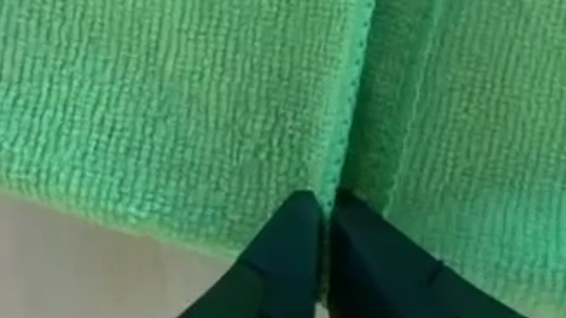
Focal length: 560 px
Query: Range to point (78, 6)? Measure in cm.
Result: Around 11.2 centimetres
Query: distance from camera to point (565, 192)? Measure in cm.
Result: Around 11.2 centimetres
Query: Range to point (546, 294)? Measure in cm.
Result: Around 10.9 centimetres
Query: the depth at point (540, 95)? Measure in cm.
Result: Around 11.1 centimetres
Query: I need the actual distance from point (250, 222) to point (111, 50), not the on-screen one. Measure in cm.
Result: Around 4.5 centimetres
